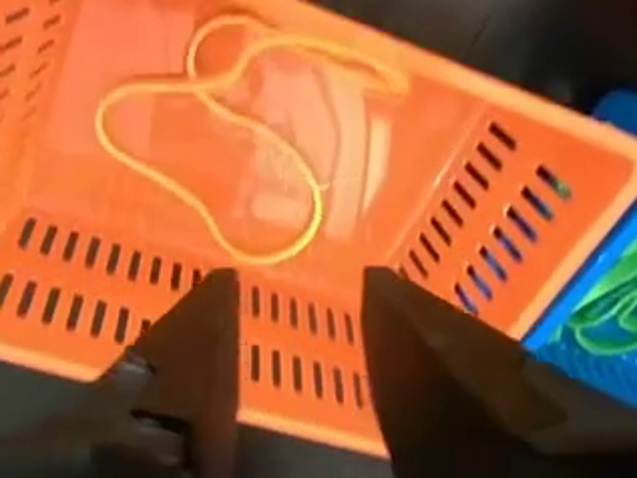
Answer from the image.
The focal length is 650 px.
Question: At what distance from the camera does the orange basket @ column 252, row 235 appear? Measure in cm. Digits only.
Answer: 21.5

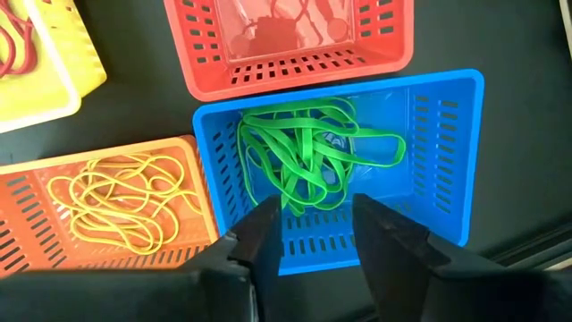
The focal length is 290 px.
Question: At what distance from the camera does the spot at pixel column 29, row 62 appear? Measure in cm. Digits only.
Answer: 18.4

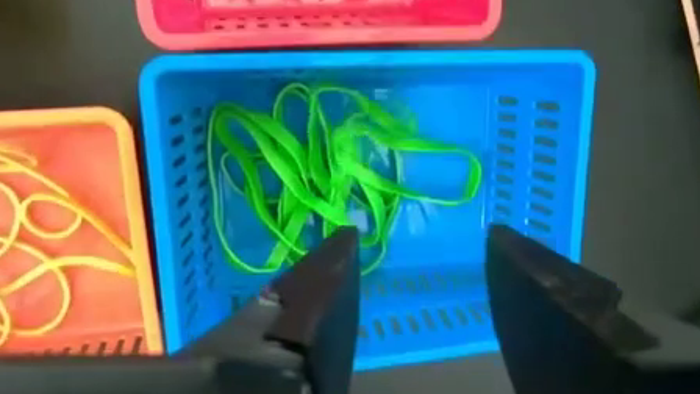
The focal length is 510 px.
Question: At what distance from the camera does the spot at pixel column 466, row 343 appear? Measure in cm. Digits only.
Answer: 19.5

